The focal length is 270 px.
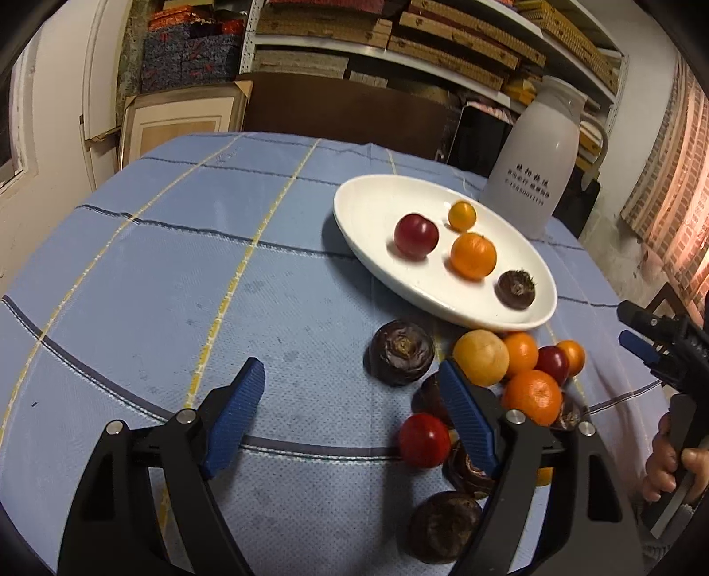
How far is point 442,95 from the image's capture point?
3.054 feet

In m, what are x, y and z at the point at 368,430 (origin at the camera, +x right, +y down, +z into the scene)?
(0.010, 0.079, 0.141)

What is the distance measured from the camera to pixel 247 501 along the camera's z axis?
3.84 inches

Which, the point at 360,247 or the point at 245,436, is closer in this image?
the point at 245,436

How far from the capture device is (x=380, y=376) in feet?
0.53

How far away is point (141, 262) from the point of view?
0.19 m

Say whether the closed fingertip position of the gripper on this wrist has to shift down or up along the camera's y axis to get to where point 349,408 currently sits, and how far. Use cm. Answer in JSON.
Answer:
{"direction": "down", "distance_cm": 3.3}

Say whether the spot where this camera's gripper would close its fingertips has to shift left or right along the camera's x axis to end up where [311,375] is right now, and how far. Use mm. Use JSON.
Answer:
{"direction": "left", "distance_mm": 23}

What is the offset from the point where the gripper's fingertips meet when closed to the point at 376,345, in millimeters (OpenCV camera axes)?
(16, -3, 31)

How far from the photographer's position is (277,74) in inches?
31.85

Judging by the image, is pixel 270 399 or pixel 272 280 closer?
pixel 270 399

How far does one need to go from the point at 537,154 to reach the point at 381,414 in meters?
0.44

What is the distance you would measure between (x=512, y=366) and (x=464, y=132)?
3.725ft

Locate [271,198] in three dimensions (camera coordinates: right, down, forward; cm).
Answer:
(-9.4, -11.1, 30.0)

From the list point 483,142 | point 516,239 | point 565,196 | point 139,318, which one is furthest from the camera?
point 565,196

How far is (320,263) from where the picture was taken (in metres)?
0.23

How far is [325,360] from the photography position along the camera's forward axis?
169 millimetres

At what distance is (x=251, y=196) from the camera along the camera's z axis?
0.973ft

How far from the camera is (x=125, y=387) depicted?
0.382 feet

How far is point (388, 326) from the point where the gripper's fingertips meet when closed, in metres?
0.05

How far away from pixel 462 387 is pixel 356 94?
45.54 inches

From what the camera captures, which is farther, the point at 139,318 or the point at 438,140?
the point at 438,140

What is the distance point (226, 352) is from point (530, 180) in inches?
18.56

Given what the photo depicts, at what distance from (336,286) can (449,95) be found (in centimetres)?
122.9

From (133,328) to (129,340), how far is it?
0.01 metres

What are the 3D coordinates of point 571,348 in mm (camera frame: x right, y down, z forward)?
(201, 51, 184)

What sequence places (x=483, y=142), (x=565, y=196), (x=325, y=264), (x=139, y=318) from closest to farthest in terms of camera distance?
(x=139, y=318) < (x=325, y=264) < (x=483, y=142) < (x=565, y=196)
